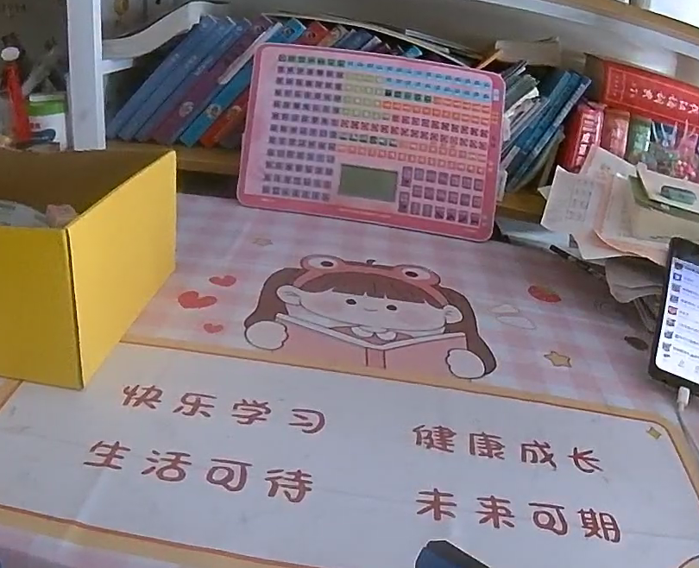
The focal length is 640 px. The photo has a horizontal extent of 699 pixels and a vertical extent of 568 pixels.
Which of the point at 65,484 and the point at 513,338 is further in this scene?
the point at 513,338

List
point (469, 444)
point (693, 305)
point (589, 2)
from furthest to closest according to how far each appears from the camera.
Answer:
point (589, 2)
point (693, 305)
point (469, 444)

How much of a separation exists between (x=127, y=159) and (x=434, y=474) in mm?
375

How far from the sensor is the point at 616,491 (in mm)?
392

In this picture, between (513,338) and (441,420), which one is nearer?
(441,420)

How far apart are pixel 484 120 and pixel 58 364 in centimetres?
58.7

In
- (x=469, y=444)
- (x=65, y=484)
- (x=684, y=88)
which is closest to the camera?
(x=65, y=484)

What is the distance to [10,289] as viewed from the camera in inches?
14.74

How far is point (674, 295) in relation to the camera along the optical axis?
556 mm

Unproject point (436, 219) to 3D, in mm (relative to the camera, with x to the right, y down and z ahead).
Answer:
(106, -79, 780)

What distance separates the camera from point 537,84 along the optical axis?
81.2cm

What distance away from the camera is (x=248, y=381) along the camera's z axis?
0.445 m

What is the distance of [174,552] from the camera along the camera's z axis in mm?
296

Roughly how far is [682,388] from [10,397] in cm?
53.6

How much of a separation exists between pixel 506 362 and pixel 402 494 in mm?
199

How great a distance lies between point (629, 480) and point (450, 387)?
0.498 feet

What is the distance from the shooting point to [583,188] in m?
0.752

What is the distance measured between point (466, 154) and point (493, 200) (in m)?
0.064

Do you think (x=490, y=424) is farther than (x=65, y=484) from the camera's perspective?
Yes

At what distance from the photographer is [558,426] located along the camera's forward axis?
0.451m

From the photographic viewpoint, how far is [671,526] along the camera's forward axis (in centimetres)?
36.7

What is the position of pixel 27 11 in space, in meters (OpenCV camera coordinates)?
(-0.549, -0.526, 1.005)

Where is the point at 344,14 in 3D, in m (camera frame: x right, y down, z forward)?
(0.011, -0.420, 0.948)
